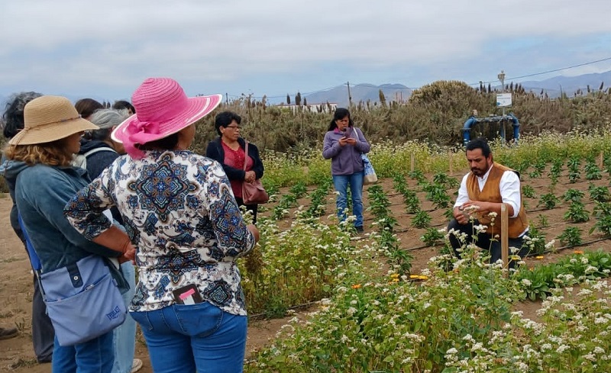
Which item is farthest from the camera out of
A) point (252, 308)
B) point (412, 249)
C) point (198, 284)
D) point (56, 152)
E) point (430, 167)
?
point (430, 167)

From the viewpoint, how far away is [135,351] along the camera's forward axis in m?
4.79

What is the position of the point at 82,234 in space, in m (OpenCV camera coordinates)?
(-1.00, 0.21, 2.85)

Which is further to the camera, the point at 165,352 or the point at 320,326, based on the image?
the point at 320,326

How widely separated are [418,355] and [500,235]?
2.40 metres

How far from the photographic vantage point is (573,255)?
20.9 feet

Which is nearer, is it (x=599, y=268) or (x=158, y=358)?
(x=158, y=358)

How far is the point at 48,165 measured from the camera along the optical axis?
9.86ft

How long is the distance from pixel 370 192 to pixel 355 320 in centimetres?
721

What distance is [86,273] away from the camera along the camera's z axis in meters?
2.99

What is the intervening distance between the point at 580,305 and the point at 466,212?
7.05 ft

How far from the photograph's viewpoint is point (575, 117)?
25.4m

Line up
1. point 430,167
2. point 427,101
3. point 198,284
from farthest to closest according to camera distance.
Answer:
1. point 427,101
2. point 430,167
3. point 198,284

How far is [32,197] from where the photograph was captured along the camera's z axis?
9.56 ft

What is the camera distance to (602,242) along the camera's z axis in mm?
7496

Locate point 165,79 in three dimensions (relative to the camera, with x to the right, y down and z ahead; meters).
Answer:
(-0.57, -0.43, 2.60)

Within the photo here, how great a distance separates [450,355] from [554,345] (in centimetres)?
48

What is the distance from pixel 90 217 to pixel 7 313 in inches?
156

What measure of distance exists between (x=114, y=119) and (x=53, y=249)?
3.51ft

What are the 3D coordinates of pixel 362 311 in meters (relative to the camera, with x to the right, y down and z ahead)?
(0.32, 0.71, 3.59)

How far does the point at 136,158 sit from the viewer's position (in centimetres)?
247

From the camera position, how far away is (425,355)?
3467 millimetres

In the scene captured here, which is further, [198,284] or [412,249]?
[412,249]
